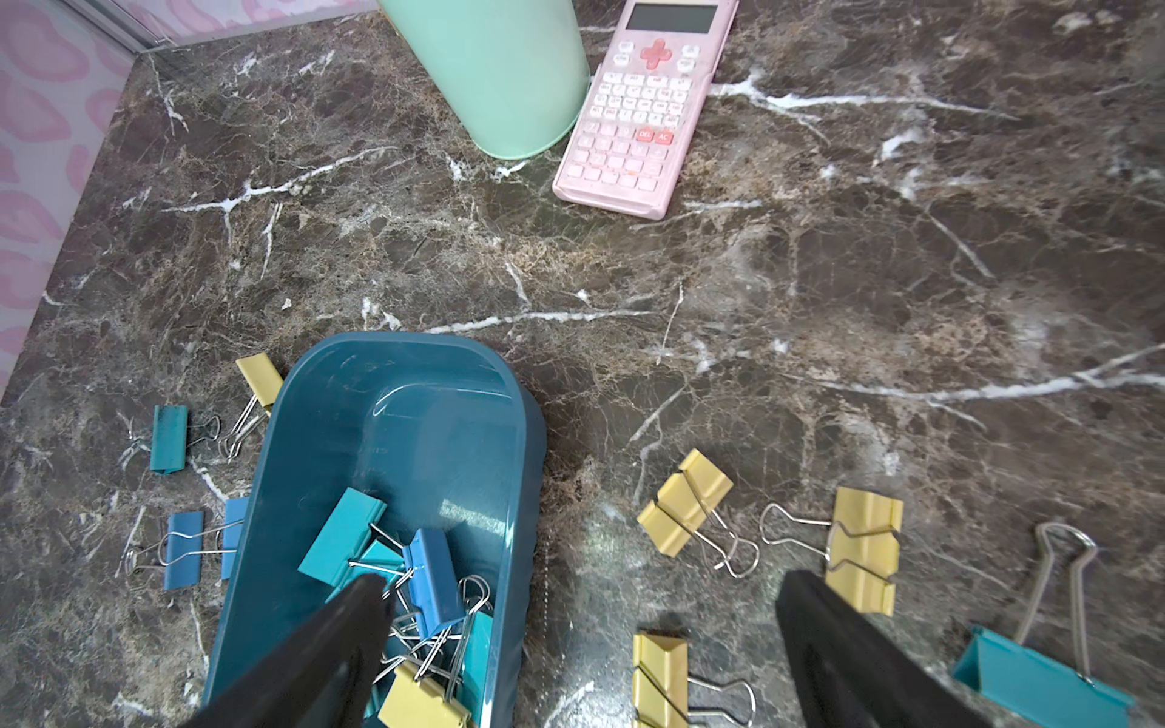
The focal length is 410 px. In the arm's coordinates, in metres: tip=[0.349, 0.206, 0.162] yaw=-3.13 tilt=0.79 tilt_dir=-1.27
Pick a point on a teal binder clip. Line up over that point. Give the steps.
Teal binder clip: pixel (1053, 693)
Where the gripper would land: (649, 539)
Error right in the picture ≈ 0.163 m
Error up in the picture ≈ -0.051 m
Picture right, in the arm's axes = (cos(yaw), sin(yaw)) = (cos(-3.13), sin(-3.13)) = (-1.000, -0.012)
Picture up, in the arm's axes = (-sin(yaw), cos(yaw)) = (0.012, -1.000)
Move = error right * picture right + error up * picture up = 0.163 * (-1.000, -0.012) + (-0.051) * (0.012, -1.000) = (-0.164, 0.049) m
Target = tip + move = (0.349, 0.206) + (-0.164, 0.049) = (0.185, 0.255) m
Length of the move = sqrt((-0.164)^2 + 0.049^2) = 0.171 m
Lined up to begin with (within 0.02 m)? 0.171 >= 0.02, so no
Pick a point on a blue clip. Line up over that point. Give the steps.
Blue clip: pixel (167, 451)
Where the gripper would land: (649, 539)
Error right in the picture ≈ -0.386 m
Error up in the picture ≈ 0.052 m
Picture right, in the arm's axes = (cos(yaw), sin(yaw)) = (cos(-3.13), sin(-3.13)) = (-1.000, -0.012)
Picture up, in the arm's axes = (-sin(yaw), cos(yaw)) = (0.012, -1.000)
Move = error right * picture right + error up * picture up = -0.386 * (-1.000, -0.012) + 0.052 * (0.012, -1.000) = (0.387, -0.047) m
Target = tip + move = (0.349, 0.206) + (0.387, -0.047) = (0.736, 0.159) m
Length of the move = sqrt(0.387^2 + (-0.047)^2) = 0.390 m
Lined up to begin with (within 0.02 m)? 0.390 >= 0.02, so no
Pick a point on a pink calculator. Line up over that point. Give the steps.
Pink calculator: pixel (621, 165)
Where the gripper would land: (649, 539)
Error right in the picture ≈ -0.006 m
Error up in the picture ≈ 0.216 m
Picture right, in the arm's axes = (cos(yaw), sin(yaw)) = (cos(-3.13), sin(-3.13)) = (-1.000, -0.012)
Picture up, in the arm's axes = (-sin(yaw), cos(yaw)) = (0.012, -1.000)
Move = error right * picture right + error up * picture up = -0.006 * (-1.000, -0.012) + 0.216 * (0.012, -1.000) = (0.009, -0.216) m
Target = tip + move = (0.349, 0.206) + (0.009, -0.216) = (0.358, -0.010) m
Length of the move = sqrt(0.009^2 + (-0.216)^2) = 0.216 m
Lined up to begin with (within 0.02 m)? 0.216 >= 0.02, so no
